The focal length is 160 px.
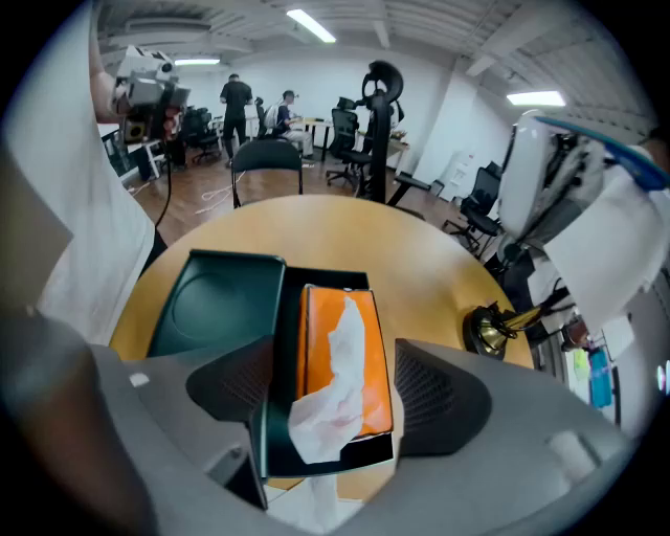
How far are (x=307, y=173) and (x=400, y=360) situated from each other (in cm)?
278.1

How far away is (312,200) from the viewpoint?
46.6cm

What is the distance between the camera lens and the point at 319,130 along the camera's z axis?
278.9cm

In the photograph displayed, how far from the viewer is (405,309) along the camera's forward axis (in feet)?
0.926

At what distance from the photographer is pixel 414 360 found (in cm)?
6.4

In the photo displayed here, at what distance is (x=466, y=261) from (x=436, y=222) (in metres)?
2.175

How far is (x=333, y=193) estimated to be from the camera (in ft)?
6.620

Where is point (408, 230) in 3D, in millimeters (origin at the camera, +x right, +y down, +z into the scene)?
(223, -103, 451)

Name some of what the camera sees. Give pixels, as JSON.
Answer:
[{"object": "white tissue", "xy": [341, 355]}, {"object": "dark green box", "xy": [275, 315]}]

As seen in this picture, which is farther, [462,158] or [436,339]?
[462,158]

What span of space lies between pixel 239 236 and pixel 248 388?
13.87 inches

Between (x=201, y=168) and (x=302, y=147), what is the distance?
2052 millimetres

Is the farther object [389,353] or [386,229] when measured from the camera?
[386,229]

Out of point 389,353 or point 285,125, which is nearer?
point 389,353

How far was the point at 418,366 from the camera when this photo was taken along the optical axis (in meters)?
0.060

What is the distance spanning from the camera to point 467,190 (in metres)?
2.688

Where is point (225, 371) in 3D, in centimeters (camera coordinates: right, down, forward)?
(-4.3, 4.2, 4.7)

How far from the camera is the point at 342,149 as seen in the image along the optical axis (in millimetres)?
1973
